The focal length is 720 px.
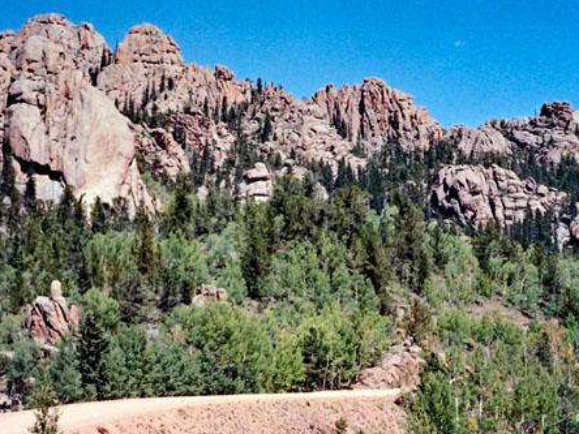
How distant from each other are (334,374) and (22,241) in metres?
41.9

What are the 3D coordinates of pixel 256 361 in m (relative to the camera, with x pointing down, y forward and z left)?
(8.41, 42.78, 2.00)

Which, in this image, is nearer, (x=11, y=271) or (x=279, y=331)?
(x=279, y=331)

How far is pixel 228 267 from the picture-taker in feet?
223

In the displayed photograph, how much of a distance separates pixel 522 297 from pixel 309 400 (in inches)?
1973

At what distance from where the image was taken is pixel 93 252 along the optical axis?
67.5 meters

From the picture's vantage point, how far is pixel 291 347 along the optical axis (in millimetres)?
45293

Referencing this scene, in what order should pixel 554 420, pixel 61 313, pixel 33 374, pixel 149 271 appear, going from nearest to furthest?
pixel 554 420, pixel 33 374, pixel 61 313, pixel 149 271

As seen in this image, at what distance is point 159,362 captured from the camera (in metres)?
38.3

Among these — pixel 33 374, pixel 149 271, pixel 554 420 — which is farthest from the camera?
pixel 149 271

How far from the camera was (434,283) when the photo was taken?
3052 inches

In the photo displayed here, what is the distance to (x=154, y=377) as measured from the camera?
3716 cm

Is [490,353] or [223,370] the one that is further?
[490,353]

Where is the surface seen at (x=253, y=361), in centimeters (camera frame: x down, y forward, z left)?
(839, 4268, 215)

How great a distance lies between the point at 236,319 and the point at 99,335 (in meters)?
10.7

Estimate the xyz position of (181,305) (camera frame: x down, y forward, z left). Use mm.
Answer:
(6992, 57314, 8564)

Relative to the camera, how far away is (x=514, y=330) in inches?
2431

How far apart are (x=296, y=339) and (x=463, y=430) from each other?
18230 millimetres

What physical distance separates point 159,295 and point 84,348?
942 inches

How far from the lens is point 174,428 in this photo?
919 inches

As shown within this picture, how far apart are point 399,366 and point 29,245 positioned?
4055cm

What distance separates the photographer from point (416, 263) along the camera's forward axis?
3177 inches
